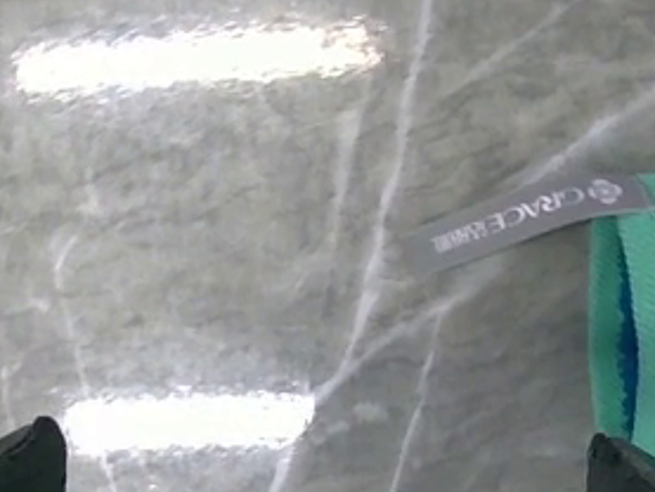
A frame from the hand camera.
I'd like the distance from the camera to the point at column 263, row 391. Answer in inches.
9.6in
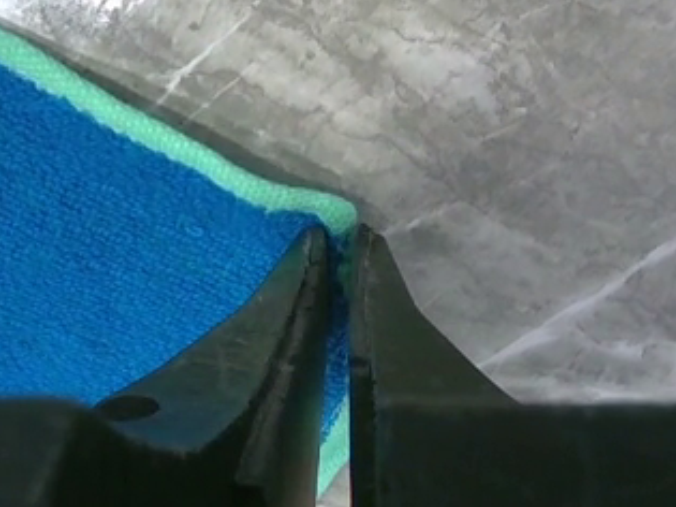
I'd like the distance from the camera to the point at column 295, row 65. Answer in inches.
5.3in
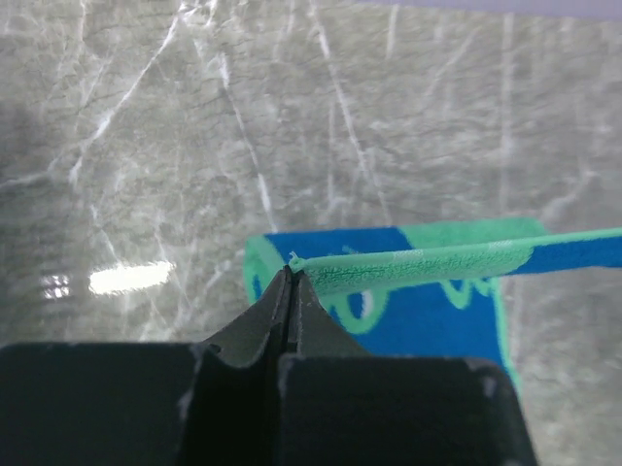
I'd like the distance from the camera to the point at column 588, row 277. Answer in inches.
16.9in
